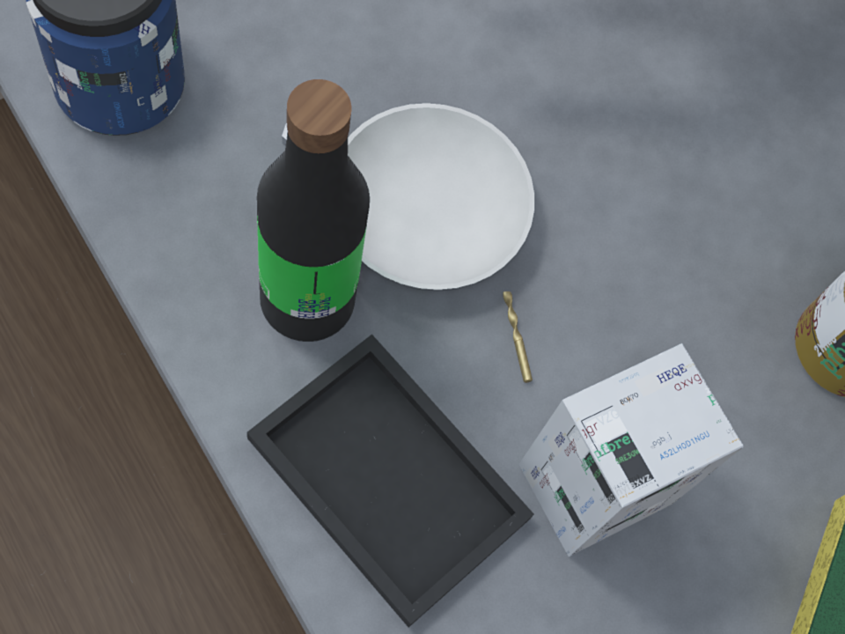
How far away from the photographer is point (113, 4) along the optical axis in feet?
2.368

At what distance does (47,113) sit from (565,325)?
363 mm

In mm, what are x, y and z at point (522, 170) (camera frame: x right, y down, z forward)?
(64, -94, 819)

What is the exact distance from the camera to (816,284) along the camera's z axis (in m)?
0.846

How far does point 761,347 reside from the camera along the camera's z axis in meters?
0.825

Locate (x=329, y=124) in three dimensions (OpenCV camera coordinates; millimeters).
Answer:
(-43, -89, 588)

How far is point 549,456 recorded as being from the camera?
2.350 ft

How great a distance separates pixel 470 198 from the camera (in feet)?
2.749

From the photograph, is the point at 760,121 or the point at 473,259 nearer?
the point at 473,259

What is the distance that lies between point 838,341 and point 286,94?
38.9cm

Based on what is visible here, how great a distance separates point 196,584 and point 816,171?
92.0 cm

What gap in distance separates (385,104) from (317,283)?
201 mm

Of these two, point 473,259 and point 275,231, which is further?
point 473,259

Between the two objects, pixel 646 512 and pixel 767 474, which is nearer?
pixel 646 512

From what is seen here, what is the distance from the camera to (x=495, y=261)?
0.804 meters

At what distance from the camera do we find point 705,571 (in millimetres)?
767

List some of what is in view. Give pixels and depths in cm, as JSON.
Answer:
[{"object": "box", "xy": [627, 448], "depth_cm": 65.3}]

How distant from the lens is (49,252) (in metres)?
1.634
